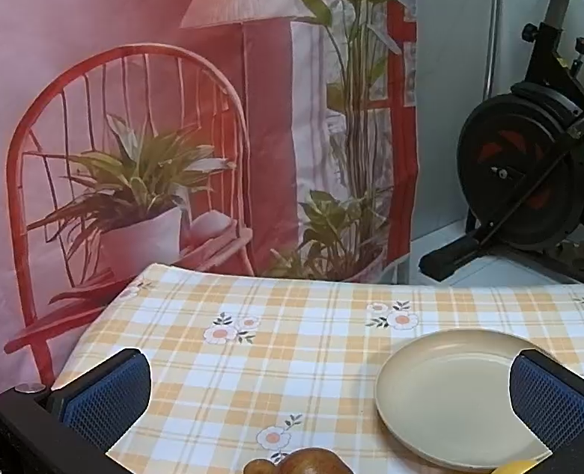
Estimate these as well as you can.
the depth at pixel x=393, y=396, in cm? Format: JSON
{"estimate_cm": 51.4}
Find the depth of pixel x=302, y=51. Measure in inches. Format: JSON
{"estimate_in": 37.0}
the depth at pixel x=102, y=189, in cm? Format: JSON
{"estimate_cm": 74.1}
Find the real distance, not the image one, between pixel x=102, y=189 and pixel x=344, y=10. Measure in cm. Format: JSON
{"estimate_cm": 55.8}
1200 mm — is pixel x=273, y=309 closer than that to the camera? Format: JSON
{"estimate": true}
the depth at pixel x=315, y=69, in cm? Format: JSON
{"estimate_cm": 98.0}
